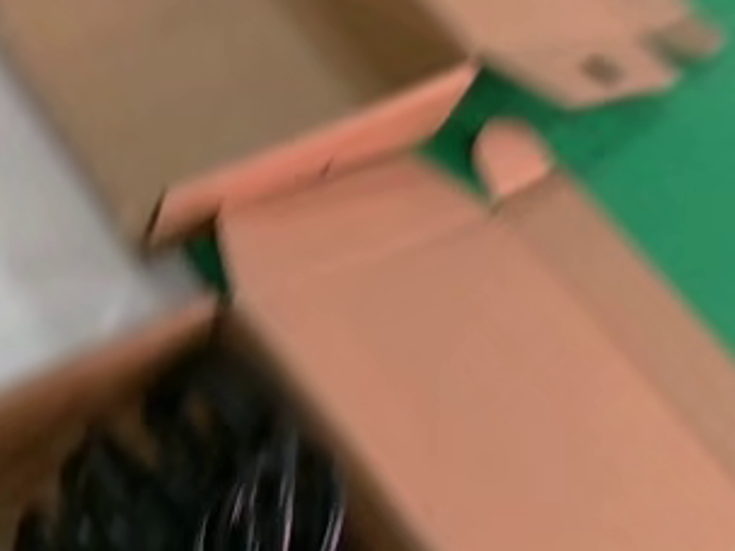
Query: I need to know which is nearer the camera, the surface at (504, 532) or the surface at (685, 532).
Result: the surface at (504, 532)
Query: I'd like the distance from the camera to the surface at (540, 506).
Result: 378 mm
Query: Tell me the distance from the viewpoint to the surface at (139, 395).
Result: 376 mm
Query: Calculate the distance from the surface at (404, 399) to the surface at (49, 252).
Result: 173 mm
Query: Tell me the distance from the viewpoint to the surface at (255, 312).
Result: 371 mm
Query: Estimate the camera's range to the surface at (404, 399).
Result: 380 mm
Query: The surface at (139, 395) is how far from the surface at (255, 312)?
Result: 59 mm
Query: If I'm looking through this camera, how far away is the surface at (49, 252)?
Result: 421 mm
